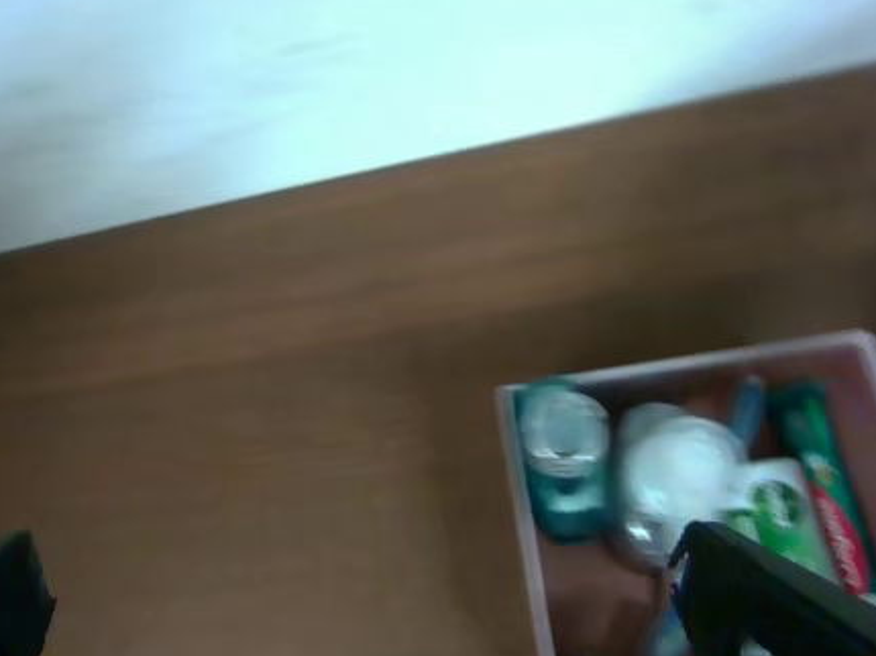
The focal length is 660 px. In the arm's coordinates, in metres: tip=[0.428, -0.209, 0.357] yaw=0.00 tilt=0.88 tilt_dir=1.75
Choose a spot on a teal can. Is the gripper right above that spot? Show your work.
Teal can: at (559, 457)
Where the gripper would land: (487, 602)
Gap right in the picture ≈ 0.042 m
Gap up in the picture ≈ 0.055 m
Picture right, in the arm's axes = (cos(yaw), sin(yaw)) = (cos(0.00), sin(0.00)) = (1.000, 0.000)
Picture up, in the arm's axes = (-sin(yaw), cos(yaw)) = (0.000, 1.000)
Move = gap right × picture right + gap up × picture up = 0.042 × (1.000, 0.000) + 0.055 × (0.000, 1.000) = (0.042, 0.055) m
New position = tip + move = (0.428, -0.209) + (0.042, 0.055) = (0.470, -0.154) m
Distance to move = √(0.042² + 0.055²) = 0.069 m
Lined up (within 0.02 m)? 0.069 ≥ 0.02, so no
